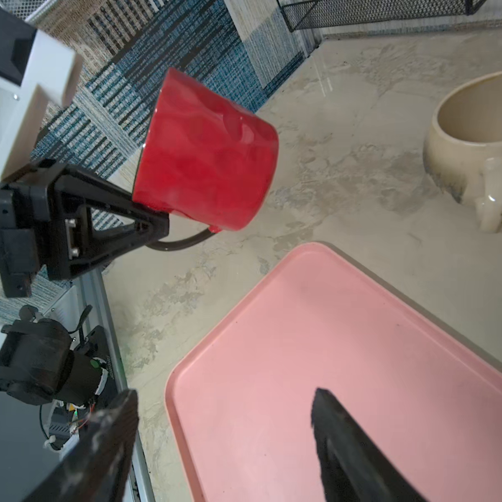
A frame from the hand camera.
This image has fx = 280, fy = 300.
> If the red mug slides right in the image, does the sideways gap between it and the pale handle get smaller?
A. yes
B. no
A
> Reading this image like a line of English text, which would you reach first, the red mug or the pale handle?
A. the pale handle
B. the red mug
B
> Right or left: which direction should I push the pink tray at [470, 438] to widen its gap from the photo's centre line?
A. left
B. right
B
